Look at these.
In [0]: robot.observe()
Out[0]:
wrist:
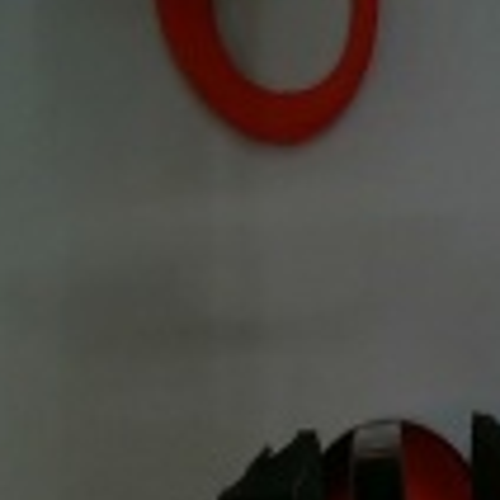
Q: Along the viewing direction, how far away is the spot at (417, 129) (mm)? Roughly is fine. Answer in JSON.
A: {"value_mm": 229}
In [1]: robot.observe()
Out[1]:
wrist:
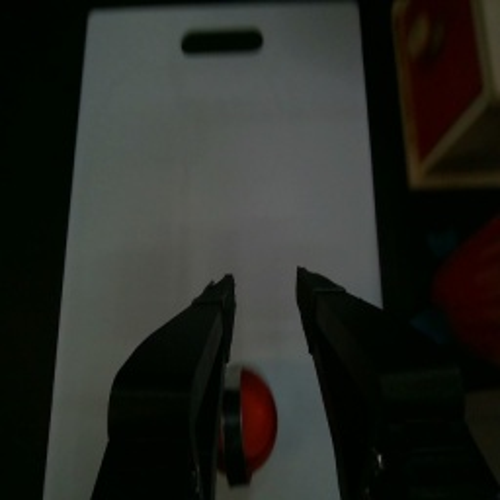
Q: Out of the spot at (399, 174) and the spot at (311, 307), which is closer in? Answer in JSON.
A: {"value": "spot at (311, 307)"}
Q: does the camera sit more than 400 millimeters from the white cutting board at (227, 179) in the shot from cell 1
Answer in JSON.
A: {"value": false}
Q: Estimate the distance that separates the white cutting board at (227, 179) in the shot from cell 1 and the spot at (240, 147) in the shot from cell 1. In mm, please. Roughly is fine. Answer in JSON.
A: {"value_mm": 26}
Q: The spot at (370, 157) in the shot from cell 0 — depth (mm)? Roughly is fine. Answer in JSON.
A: {"value_mm": 230}
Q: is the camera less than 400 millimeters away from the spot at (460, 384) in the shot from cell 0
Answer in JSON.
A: {"value": true}
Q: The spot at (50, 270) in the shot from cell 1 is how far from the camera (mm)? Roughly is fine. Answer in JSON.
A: {"value_mm": 264}
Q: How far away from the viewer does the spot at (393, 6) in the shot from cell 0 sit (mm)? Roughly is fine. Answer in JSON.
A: {"value_mm": 235}
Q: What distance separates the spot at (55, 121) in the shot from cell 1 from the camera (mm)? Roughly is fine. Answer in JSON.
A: {"value_mm": 292}
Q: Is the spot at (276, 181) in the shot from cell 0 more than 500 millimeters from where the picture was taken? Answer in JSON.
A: {"value": false}
